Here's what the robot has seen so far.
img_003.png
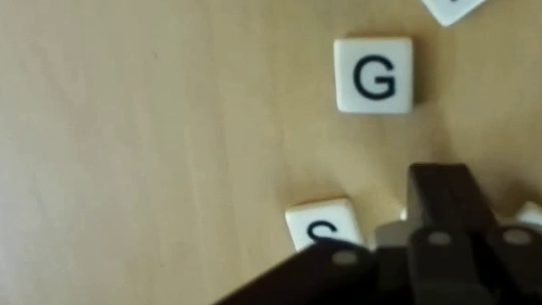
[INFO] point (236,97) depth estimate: 18 cm.
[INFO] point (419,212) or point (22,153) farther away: Point (22,153).
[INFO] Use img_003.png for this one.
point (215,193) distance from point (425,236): 8 cm.
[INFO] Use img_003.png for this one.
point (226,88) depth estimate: 18 cm.
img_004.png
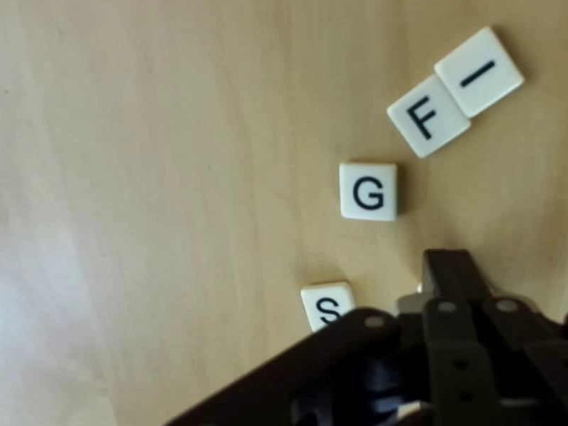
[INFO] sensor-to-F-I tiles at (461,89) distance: 14 cm.
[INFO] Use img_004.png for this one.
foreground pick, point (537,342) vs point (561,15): Point (537,342).
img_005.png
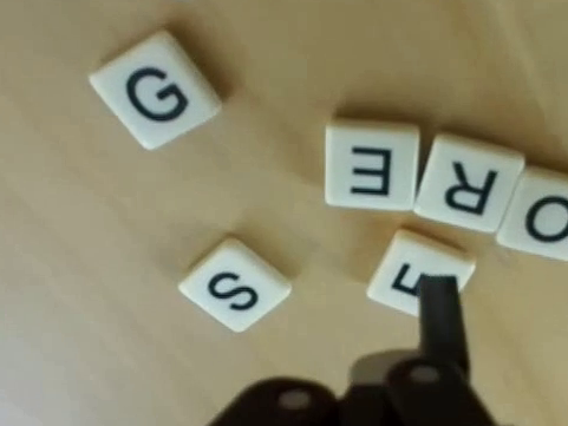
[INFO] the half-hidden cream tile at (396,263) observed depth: 19 cm.
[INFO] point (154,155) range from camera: 18 cm.
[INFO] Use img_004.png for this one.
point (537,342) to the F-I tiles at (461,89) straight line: 8 cm.
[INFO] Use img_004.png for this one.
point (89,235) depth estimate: 23 cm.
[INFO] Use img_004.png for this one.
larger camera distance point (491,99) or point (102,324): Point (102,324).
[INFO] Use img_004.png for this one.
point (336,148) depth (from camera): 17 cm.
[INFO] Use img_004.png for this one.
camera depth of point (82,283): 24 cm.
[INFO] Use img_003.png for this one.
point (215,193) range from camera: 19 cm.
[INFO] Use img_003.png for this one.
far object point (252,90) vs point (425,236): Point (252,90).
